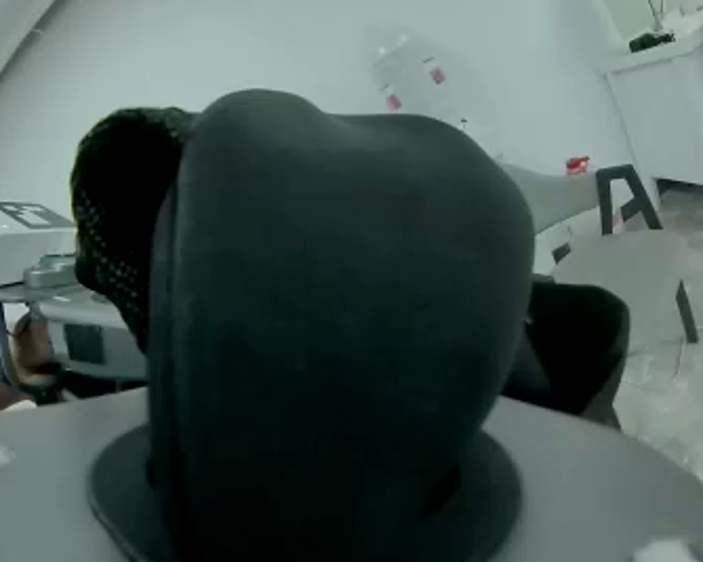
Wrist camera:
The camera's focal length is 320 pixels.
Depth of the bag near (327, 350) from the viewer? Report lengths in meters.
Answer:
about 0.064 m
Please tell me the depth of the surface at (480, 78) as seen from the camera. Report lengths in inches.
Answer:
about 51.3 in
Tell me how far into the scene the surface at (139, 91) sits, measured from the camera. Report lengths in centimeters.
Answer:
about 140.7 cm
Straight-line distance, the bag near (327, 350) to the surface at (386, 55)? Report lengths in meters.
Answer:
about 1.626 m
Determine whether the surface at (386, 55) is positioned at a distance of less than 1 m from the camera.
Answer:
no
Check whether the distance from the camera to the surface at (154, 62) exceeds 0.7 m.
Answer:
yes
